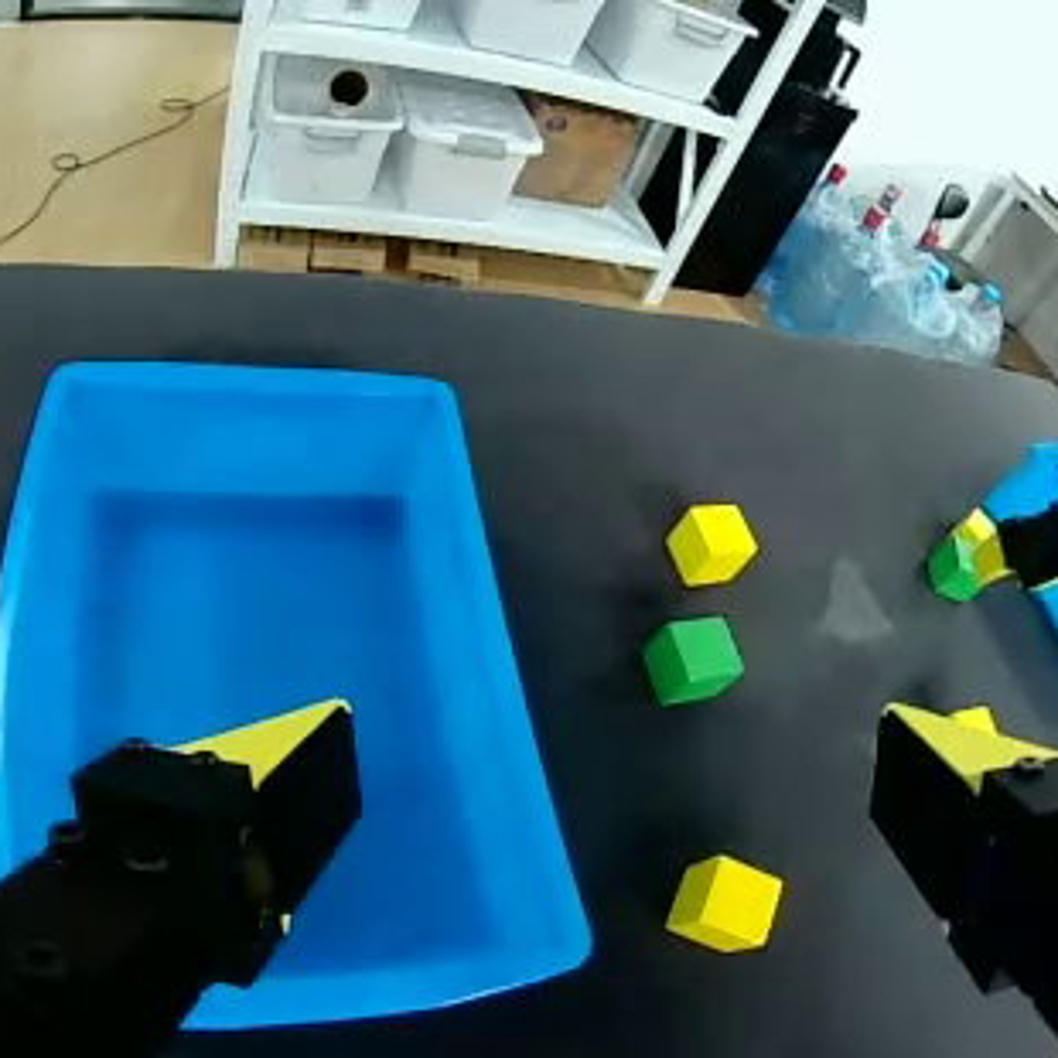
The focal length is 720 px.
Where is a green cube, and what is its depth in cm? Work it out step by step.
Pixel: (691, 656)
Endpoints: (648, 673), (736, 644)
Span in pixels = sqrt((736 - 648)^2 + (673 - 644)^2) = 93 px
True span ≈ 4.1 cm
Distance from the camera = focal length * true span / span in pixels = 720 * 4.1 / 93 = 31.7 cm
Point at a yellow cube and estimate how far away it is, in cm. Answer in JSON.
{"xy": [728, 899], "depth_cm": 23.1}
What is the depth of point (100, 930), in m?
0.043
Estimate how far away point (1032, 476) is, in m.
0.494
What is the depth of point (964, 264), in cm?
220.6
